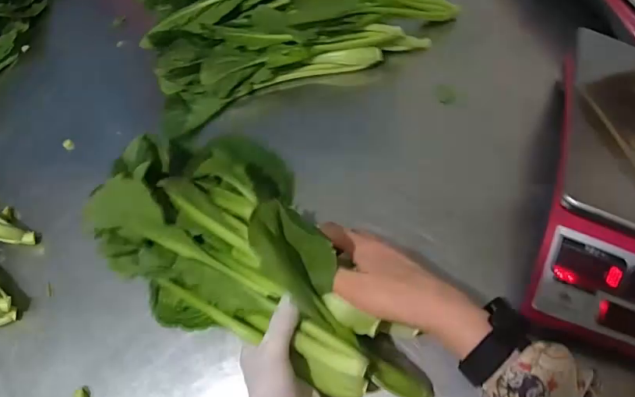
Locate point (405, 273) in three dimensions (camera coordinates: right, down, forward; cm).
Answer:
(6.4, 5.3, 34.0)

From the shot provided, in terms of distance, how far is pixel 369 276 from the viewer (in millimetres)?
337

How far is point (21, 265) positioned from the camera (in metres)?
0.541

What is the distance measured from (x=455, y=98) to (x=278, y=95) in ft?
0.699

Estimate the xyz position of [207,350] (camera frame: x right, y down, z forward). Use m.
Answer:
(-0.111, 0.151, 0.455)

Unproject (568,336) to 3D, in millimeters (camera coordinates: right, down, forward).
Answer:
(240, 120, 394)

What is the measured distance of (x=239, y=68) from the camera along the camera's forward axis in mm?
546

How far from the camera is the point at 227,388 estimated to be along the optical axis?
43.6 cm

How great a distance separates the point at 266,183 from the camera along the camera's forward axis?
49.9cm

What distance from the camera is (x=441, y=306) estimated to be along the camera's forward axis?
31.9 cm

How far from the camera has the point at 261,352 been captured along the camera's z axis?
346 mm

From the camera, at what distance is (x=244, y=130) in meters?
0.569

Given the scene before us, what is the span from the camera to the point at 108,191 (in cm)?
41.7
